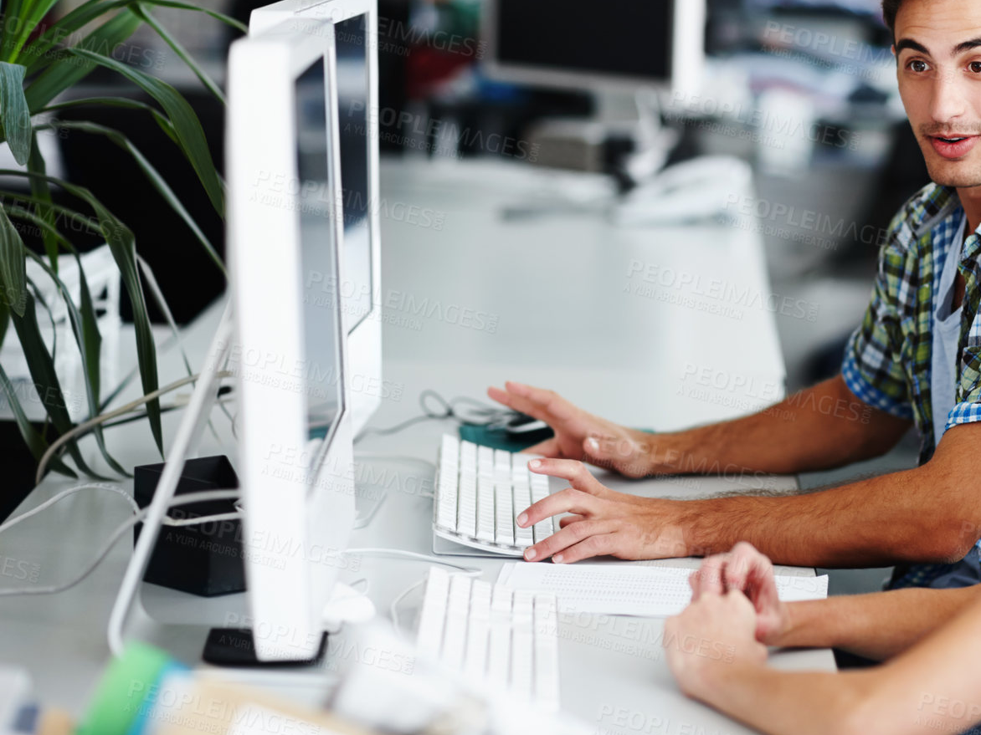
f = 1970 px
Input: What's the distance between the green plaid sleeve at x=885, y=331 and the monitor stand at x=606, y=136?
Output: about 139 centimetres
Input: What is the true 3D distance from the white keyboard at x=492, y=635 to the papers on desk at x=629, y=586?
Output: about 15 centimetres
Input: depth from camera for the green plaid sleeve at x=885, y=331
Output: about 190 centimetres
